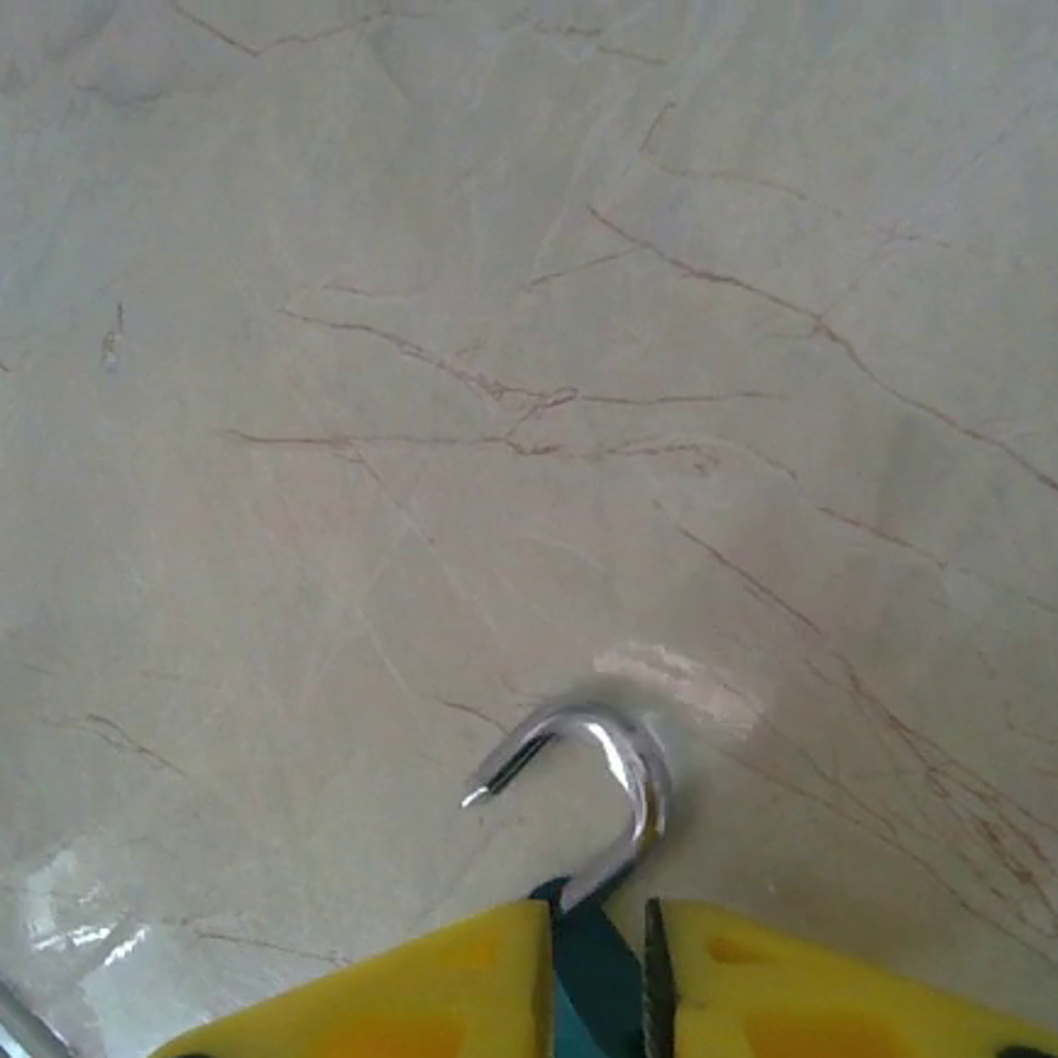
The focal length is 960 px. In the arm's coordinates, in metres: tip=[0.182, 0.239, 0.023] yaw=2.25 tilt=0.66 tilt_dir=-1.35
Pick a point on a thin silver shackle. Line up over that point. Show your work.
Thin silver shackle: at (641, 778)
Going straight down, the gripper lands at: (683, 885)
Error right in the image ~ -0.005 m
Error up in the image ~ 0.011 m
Image right, in the arm's axes = (cos(yaw), sin(yaw)) = (cos(2.25), sin(2.25)) = (-0.628, 0.778)
Image up, in the arm's axes = (-sin(yaw), cos(yaw)) = (-0.778, -0.628)
Move = error right * image right + error up * image up = -0.005 * (-0.628, 0.778) + 0.011 * (-0.778, -0.628) = (-0.005, -0.011) m
Goal = tip + move = (0.182, 0.239) + (-0.005, -0.011) = (0.177, 0.228) m
Length of the move = sqrt((-0.005)**2 + (-0.011)**2) = 0.012 m
Already lined up (within 0.02 m)? 0.012 < 0.02, so yes
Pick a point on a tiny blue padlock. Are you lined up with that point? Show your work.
Tiny blue padlock: at (594, 1022)
Going straight down, the gripper lands at: (683, 885)
Error right in the image ~ -0.006 m
Error up in the image ~ -0.013 m
Image right, in the arm's axes = (cos(yaw), sin(yaw)) = (cos(2.25), sin(2.25)) = (-0.628, 0.778)
Image up, in the arm's axes = (-sin(yaw), cos(yaw)) = (-0.778, -0.628)
Move = error right * image right + error up * image up = -0.006 * (-0.628, 0.778) + (-0.013) * (-0.778, -0.628) = (0.014, 0.003) m
Goal = tip + move = (0.182, 0.239) + (0.014, 0.003) = (0.196, 0.242) m
Length of the move = sqrt(0.014**2 + 0.003**2) = 0.014 m
Lined up (within 0.02 m)? 0.014 < 0.02, so yes
